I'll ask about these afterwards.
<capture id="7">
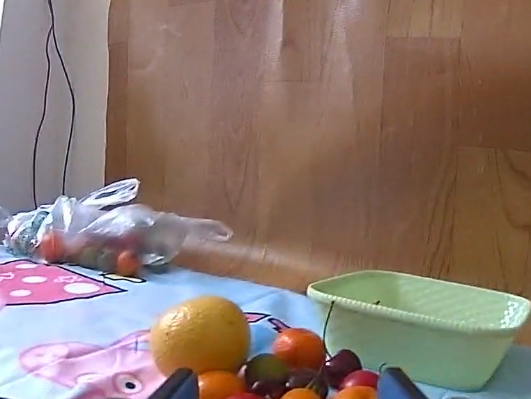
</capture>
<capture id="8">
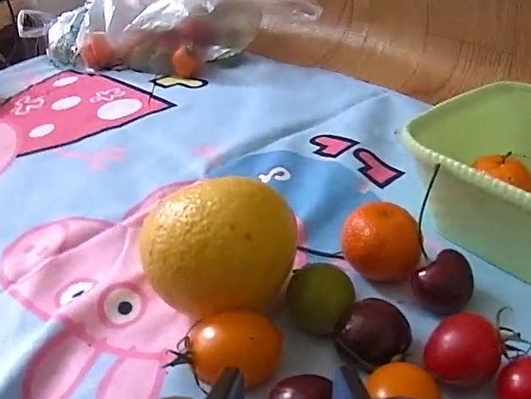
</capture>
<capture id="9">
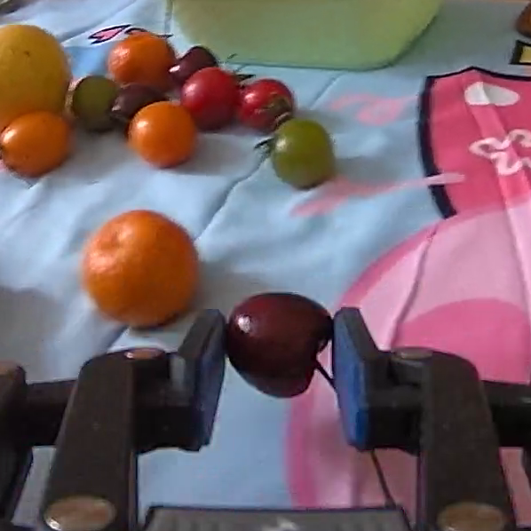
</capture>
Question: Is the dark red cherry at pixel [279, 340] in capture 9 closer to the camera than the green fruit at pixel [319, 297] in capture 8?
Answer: Yes

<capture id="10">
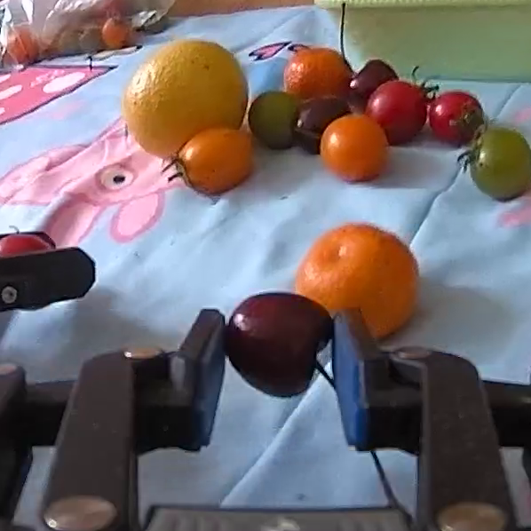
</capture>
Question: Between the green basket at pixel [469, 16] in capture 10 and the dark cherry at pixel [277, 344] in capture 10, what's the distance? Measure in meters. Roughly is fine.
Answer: Around 0.25 m

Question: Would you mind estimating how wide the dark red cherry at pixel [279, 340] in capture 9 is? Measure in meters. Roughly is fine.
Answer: Around 0.02 m

